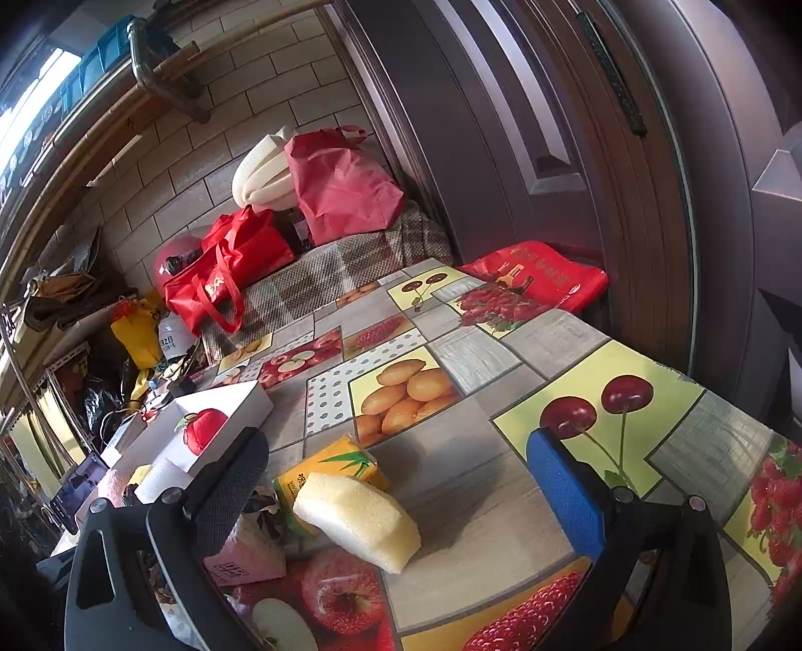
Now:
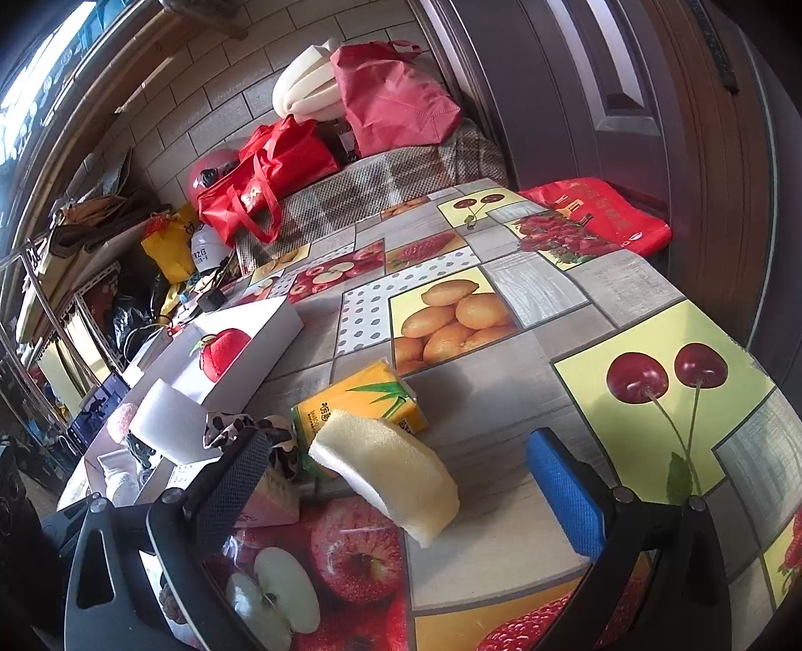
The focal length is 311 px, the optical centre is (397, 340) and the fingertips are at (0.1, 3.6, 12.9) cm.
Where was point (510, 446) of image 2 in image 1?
[461, 492]
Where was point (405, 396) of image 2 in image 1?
[368, 462]
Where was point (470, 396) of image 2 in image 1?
[424, 457]
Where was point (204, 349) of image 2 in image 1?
[187, 426]
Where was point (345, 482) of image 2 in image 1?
[324, 535]
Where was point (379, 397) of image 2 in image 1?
[346, 465]
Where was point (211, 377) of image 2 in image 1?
[194, 451]
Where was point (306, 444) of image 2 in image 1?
[288, 507]
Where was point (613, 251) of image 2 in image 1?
[543, 313]
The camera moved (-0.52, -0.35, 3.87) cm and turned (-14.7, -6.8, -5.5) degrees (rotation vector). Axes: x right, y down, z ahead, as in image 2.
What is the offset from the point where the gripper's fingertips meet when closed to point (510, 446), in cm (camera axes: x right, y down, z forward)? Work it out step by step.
Same point in image 1: (461, 492)
Lens distortion: too large to triangulate
Estimated depth ~ 14.9 cm
Right of the camera ~ 6.0 cm
Down from the camera ~ 5.6 cm
From the fingertips = (right, down, depth) - fingertips = (6.0, 5.6, 14.9) - (0.1, 3.6, 12.9) = (5.9, 2.0, 2.0) cm
Between the fingers? no
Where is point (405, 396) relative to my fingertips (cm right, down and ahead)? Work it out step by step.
Same point in image 1: (368, 462)
Lens distortion: too large to triangulate
Estimated depth ~ 17.1 cm
Right of the camera = (x - centre x) * depth / focal length = (405 - 397) * 17.1 / 311 = 0.4 cm
Down from the camera = (y - centre y) * depth / focal length = (396 - 340) * 17.1 / 311 = 3.1 cm
From the fingertips = (right, down, depth) - fingertips = (0.4, 3.1, 17.1) - (0.1, 3.6, 12.9) = (0.3, -0.5, 4.2) cm
Between the fingers? no
